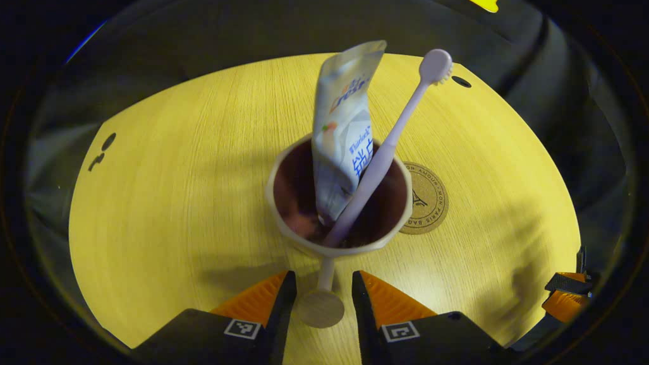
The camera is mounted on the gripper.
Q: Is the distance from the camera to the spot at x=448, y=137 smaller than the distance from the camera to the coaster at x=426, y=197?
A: no
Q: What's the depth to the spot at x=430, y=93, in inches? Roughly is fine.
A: 12
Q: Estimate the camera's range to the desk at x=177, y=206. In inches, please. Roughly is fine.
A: 8
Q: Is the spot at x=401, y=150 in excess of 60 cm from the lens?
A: no
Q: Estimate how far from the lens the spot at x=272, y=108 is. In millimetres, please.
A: 276
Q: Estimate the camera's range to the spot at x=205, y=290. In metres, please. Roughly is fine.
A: 0.16
